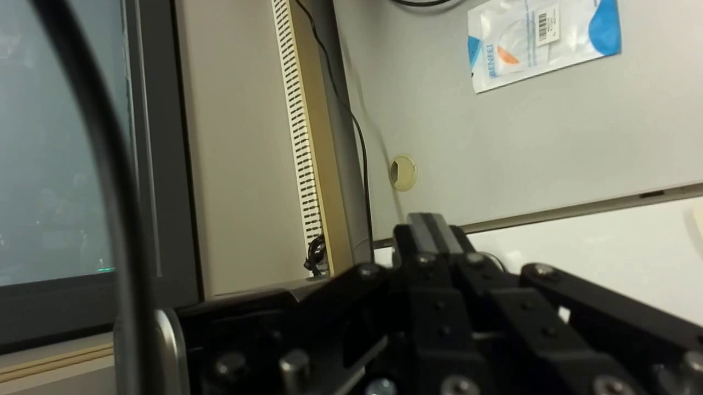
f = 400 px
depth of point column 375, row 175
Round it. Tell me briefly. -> 81 cm.
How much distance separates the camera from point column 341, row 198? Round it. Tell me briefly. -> Depth: 77 cm.
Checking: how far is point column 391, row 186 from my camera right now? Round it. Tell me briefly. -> Approximately 77 cm.
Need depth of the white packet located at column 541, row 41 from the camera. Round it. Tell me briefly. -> I'd estimate 56 cm.
